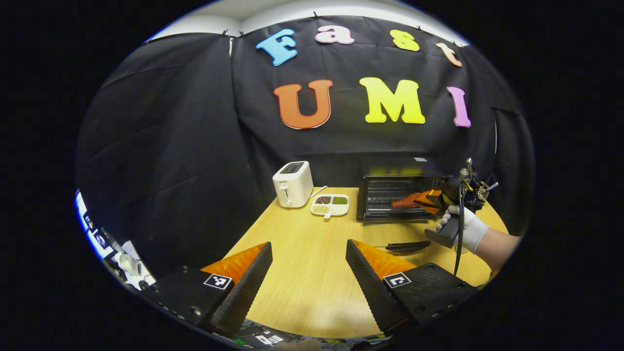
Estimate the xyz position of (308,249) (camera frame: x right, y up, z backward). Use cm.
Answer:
(-0.7, -23.3, -40.6)

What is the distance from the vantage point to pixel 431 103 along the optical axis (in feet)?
1.748

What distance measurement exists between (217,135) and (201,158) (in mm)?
146

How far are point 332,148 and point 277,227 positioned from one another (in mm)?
482

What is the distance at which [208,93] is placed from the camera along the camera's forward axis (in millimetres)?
508

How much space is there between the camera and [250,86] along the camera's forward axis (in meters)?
0.630

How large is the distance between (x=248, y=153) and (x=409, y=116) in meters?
0.868

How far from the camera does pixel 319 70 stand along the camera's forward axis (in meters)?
0.595

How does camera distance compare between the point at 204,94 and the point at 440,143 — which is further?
the point at 440,143

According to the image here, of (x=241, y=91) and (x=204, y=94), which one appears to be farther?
(x=241, y=91)

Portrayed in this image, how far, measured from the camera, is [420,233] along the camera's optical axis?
37.7cm

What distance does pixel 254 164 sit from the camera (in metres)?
0.826

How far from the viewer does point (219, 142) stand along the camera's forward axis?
2.065 ft

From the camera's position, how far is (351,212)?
0.550 m

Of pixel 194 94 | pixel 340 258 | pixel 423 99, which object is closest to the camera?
pixel 340 258

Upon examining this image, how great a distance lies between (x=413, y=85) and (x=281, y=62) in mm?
703

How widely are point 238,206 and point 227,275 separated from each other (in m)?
0.769

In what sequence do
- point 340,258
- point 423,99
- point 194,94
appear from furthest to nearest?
point 423,99 → point 194,94 → point 340,258

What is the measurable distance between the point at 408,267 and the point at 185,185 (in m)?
0.739

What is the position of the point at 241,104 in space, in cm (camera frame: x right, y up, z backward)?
(-36.1, 44.3, -67.0)

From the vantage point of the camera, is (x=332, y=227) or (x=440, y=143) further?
(x=440, y=143)

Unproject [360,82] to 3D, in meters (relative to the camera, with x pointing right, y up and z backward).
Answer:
(0.238, 0.530, -0.589)

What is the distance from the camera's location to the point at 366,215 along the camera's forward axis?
480 mm
